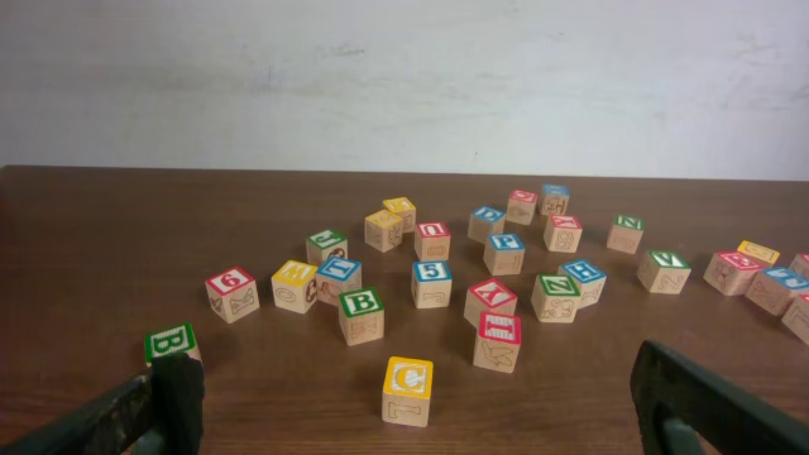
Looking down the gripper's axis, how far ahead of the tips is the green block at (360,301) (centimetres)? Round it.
The green block at (360,301): 20 cm.
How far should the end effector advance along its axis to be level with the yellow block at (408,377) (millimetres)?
125 mm ahead.
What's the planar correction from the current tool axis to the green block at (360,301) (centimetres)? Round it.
It's 3 cm to the left and 12 cm down.
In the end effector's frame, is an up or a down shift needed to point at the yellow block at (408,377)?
Shift down.
